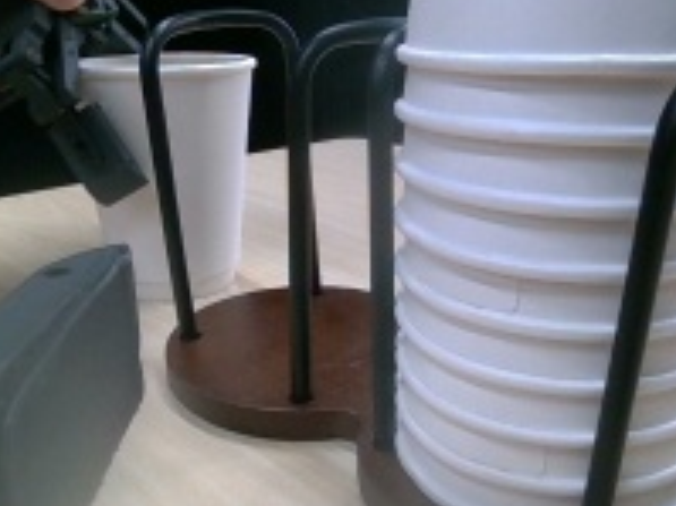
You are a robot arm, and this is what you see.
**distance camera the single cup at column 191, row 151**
approximately 12.8 in

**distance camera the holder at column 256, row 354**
approximately 10.7 in

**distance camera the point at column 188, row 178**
approximately 13.0 in

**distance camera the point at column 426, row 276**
approximately 7.0 in

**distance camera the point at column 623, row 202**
approximately 5.7 in

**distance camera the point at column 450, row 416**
approximately 7.0 in

